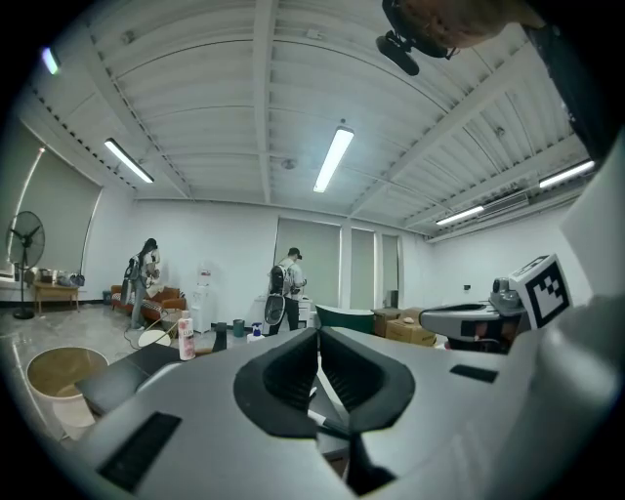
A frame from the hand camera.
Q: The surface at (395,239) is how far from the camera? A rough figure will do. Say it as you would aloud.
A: Three hundred eighty-six centimetres
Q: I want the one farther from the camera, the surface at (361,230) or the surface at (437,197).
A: The surface at (361,230)
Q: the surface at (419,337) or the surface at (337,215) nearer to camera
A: The surface at (419,337)
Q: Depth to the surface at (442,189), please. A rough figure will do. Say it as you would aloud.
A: Two hundred eighteen centimetres
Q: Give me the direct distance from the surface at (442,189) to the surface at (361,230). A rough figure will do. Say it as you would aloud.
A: Two hundred five centimetres
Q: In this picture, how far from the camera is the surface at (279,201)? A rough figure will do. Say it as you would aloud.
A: Three hundred one centimetres
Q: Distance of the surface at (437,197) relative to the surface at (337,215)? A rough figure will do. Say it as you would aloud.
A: Two hundred thirty-one centimetres
